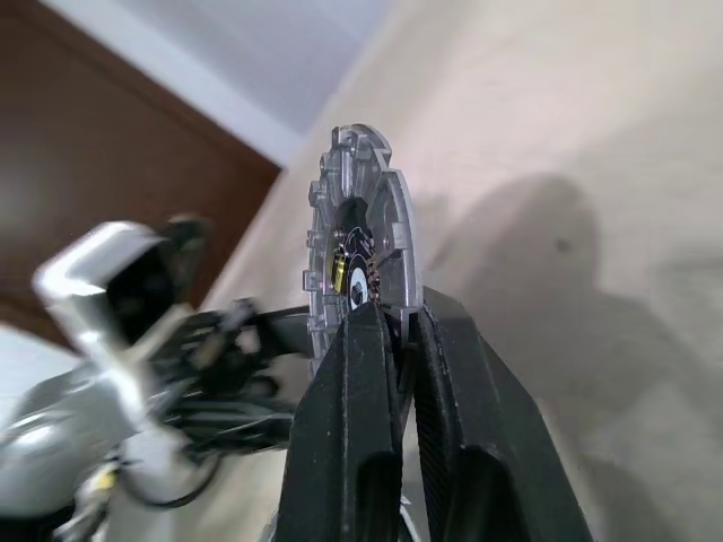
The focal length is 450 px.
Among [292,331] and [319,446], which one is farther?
[292,331]

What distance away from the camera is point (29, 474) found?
0.24 metres

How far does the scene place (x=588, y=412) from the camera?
113 millimetres

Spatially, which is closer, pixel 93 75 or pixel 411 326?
pixel 411 326

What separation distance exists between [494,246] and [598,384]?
83 millimetres

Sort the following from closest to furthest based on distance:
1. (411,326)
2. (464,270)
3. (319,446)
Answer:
(319,446)
(411,326)
(464,270)

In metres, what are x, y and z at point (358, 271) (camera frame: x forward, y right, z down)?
(0.152, 0.001, 0.000)

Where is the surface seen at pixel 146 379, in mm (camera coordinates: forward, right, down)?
(204, -96, 51)

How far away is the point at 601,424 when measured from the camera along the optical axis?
110mm

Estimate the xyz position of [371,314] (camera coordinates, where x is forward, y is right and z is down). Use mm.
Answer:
(83, 3, 8)

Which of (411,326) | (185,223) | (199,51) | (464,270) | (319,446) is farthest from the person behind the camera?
(199,51)

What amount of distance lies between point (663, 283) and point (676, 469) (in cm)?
4.7

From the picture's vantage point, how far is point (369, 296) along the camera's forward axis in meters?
0.14

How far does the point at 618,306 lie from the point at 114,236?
0.21 metres

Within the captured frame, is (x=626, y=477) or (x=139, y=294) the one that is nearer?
(x=626, y=477)

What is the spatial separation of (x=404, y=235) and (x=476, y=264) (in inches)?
4.37

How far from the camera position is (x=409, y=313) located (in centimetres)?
8.3

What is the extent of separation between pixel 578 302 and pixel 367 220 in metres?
0.07

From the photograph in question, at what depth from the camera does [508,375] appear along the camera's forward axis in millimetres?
68

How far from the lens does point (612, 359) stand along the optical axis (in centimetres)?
11.7

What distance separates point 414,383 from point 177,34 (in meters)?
1.14

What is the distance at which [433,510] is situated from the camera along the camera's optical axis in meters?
0.07

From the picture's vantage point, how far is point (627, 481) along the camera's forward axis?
9.8 cm
